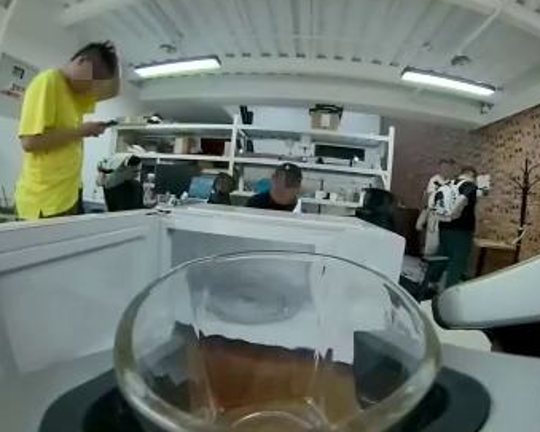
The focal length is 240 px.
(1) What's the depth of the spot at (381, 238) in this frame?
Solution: 36 cm.
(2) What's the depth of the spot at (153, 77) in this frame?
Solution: 360 cm.
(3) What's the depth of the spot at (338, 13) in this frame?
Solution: 194 cm.
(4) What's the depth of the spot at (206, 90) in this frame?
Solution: 354 cm.
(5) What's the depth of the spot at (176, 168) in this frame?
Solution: 271 cm.
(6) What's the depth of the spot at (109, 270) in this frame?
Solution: 31 cm.
